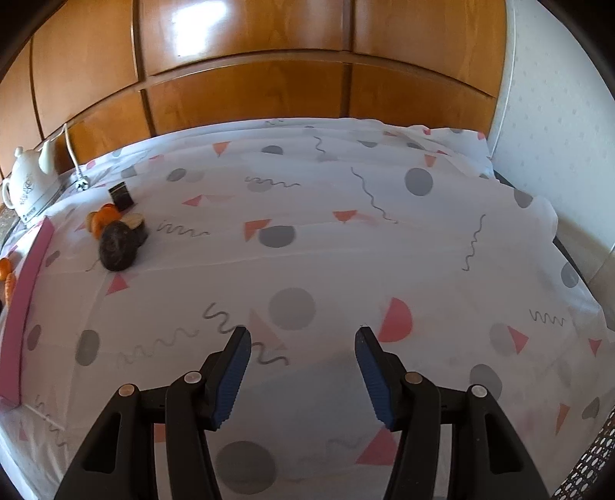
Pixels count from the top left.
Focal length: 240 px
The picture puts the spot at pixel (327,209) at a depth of 22.2 cm.
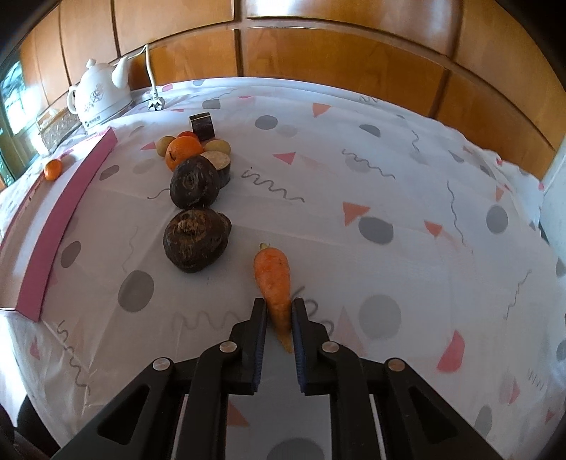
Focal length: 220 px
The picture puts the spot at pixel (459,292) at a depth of 12.8 cm.
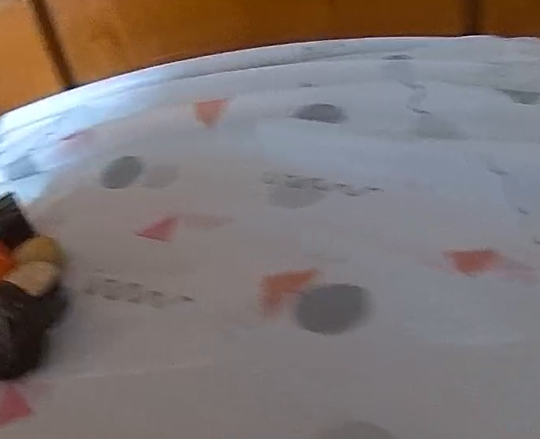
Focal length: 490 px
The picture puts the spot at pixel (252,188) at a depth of 28.8 cm.
